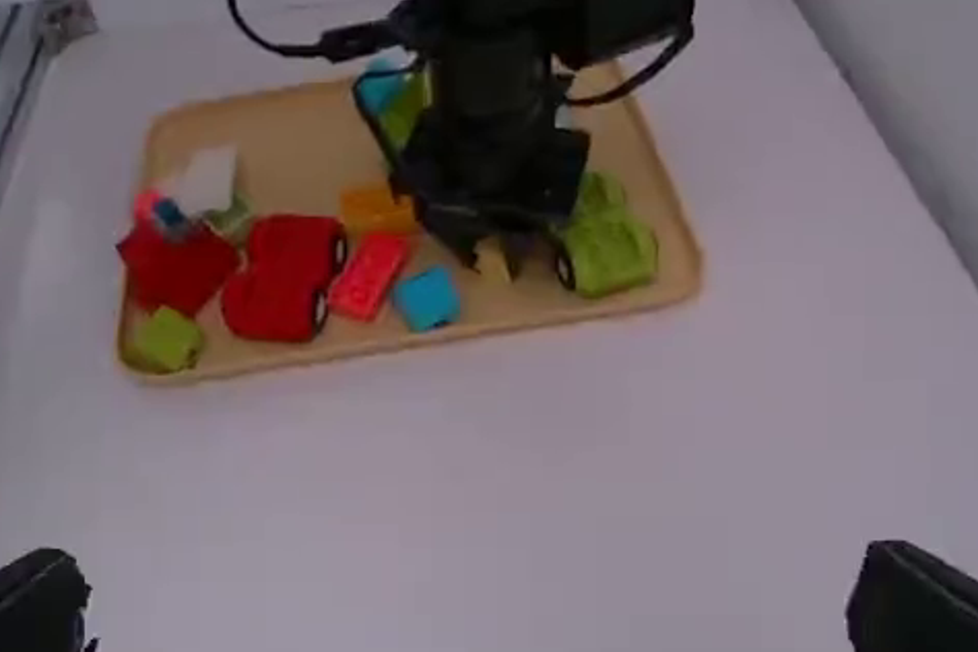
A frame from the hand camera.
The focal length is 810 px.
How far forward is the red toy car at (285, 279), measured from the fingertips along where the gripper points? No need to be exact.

393 mm

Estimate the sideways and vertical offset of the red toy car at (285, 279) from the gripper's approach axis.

117 mm to the left / 142 mm down

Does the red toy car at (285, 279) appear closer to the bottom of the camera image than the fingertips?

no

